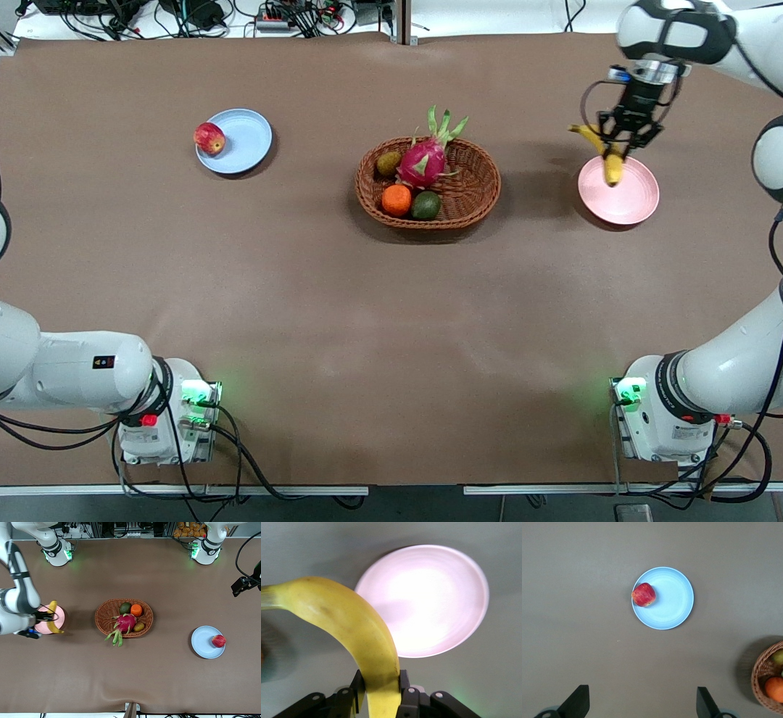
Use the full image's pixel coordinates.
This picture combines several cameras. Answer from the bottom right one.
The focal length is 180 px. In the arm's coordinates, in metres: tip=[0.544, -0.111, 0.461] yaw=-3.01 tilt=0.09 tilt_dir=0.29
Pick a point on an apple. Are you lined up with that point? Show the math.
Apple: at (643, 594)
Going straight down, the gripper lands at: (664, 632)
Offset right in the image ≈ -0.056 m
Offset up in the image ≈ 0.123 m
Image right, in the arm's axes = (cos(yaw), sin(yaw)) = (cos(-3.01), sin(-3.01)) = (-0.991, -0.131)
Image up, in the arm's axes = (-sin(yaw), cos(yaw)) = (0.131, -0.991)
Move = offset right * image right + offset up * image up = -0.056 * (-0.991, -0.131) + 0.123 * (0.131, -0.991) = (0.072, -0.115) m
Target = tip + move = (0.544, -0.111) + (0.072, -0.115) = (0.616, -0.226) m
Distance to move = sqrt(0.072^2 + (-0.115)^2) = 0.136 m
Lined up (within 0.02 m)? 0.136 >= 0.02, so no
